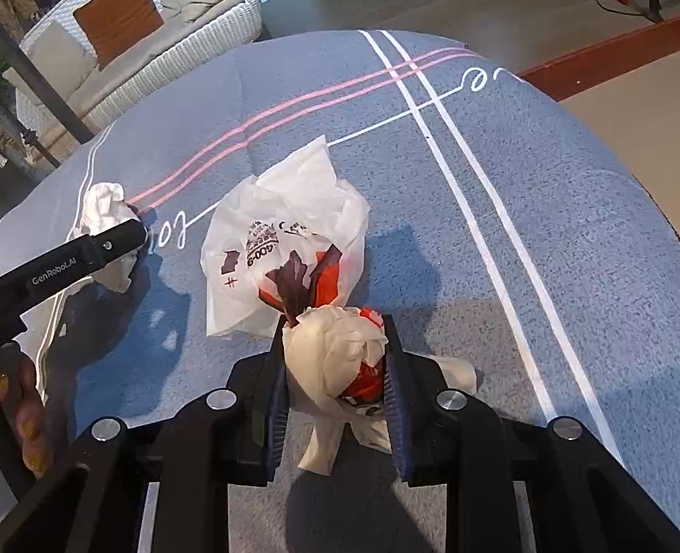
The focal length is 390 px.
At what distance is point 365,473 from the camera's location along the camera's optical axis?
11.8cm

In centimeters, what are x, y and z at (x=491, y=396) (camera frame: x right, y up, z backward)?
(4.8, -4.0, -11.4)

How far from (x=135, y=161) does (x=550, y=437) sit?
34.5 cm

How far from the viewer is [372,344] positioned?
105 mm

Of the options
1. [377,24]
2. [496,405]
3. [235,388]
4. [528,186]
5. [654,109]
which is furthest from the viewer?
[377,24]

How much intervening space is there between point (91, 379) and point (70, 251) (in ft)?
0.291

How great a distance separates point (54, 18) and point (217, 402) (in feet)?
6.637

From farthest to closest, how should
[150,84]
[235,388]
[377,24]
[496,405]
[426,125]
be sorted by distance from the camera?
[377,24]
[150,84]
[426,125]
[496,405]
[235,388]

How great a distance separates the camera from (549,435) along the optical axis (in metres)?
0.067

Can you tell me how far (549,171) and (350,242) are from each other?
0.322 ft

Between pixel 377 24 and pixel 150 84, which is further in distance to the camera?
pixel 377 24

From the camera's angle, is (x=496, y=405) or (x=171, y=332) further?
(x=171, y=332)

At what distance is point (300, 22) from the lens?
4.962 ft

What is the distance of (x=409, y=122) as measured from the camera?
0.190 meters

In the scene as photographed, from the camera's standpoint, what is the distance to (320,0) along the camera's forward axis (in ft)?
5.218

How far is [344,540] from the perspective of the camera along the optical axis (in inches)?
4.23

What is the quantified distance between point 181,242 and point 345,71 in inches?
6.02

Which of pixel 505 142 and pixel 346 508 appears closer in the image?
pixel 346 508

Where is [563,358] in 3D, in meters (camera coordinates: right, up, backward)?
(0.072, -0.028, -0.109)

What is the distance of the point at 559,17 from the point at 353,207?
1.364 m

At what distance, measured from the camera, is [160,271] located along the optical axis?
216 millimetres

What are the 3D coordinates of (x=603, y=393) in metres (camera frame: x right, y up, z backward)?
(0.082, -0.039, -0.097)

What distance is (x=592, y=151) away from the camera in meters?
0.142
